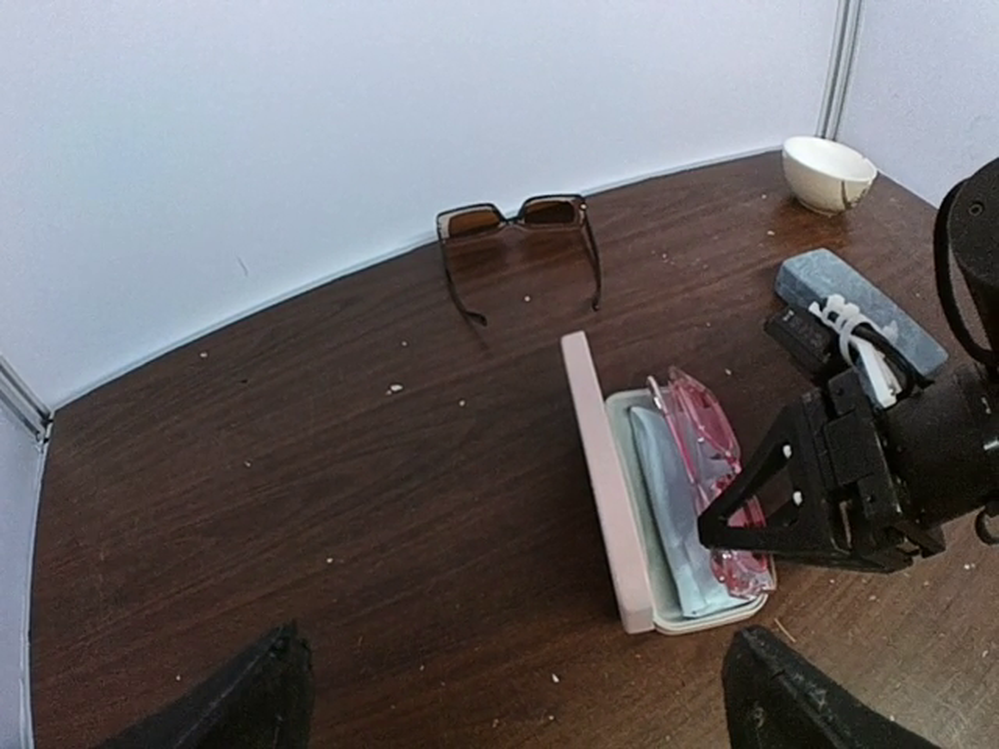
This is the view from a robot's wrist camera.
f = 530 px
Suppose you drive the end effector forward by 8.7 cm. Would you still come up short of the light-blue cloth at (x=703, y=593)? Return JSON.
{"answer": true}

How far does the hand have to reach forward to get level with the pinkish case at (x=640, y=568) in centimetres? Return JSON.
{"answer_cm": 9.1}

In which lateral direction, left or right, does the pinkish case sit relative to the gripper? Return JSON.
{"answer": "right"}

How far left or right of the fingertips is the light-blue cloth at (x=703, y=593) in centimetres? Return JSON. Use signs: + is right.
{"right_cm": 10.0}

